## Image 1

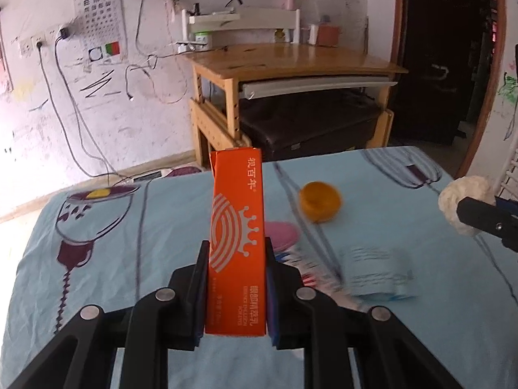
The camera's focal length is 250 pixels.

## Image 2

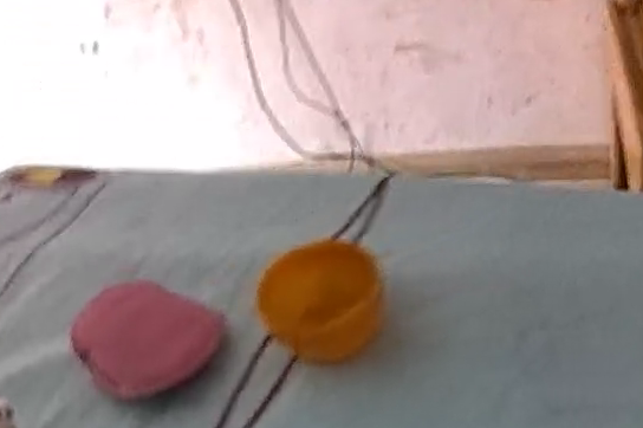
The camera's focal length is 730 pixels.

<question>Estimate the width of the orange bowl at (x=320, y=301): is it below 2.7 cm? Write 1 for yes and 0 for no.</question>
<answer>0</answer>
